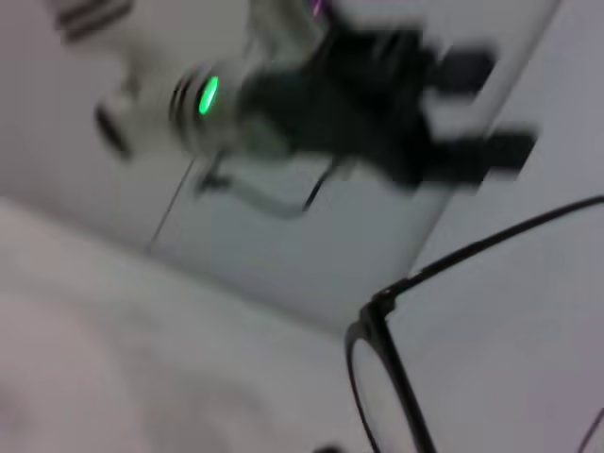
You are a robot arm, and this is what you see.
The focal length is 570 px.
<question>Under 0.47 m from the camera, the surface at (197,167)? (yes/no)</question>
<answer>No.</answer>
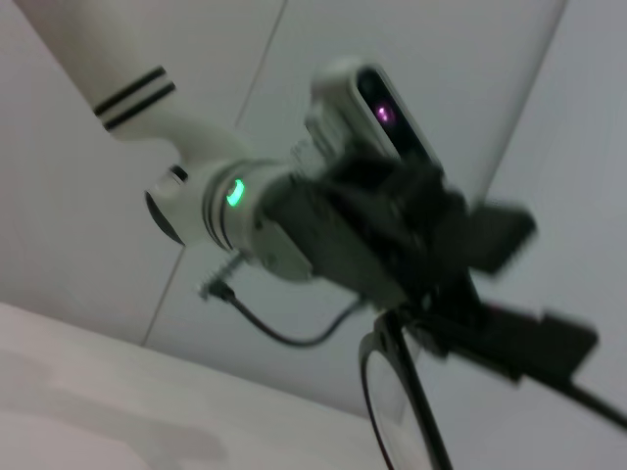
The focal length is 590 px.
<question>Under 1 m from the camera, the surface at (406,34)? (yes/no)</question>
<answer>Yes.</answer>
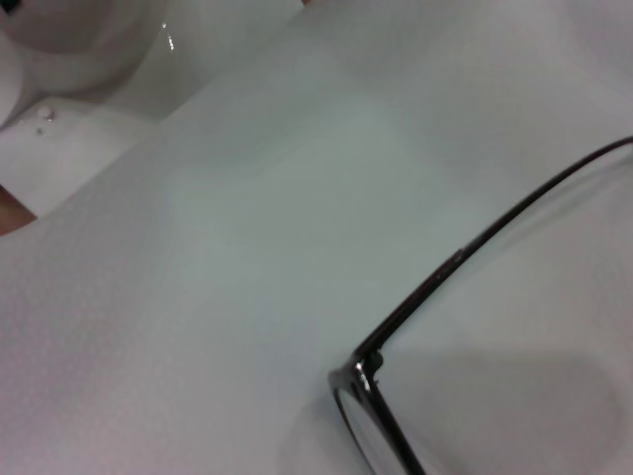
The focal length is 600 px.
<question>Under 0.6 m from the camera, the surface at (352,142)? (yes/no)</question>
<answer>Yes.</answer>
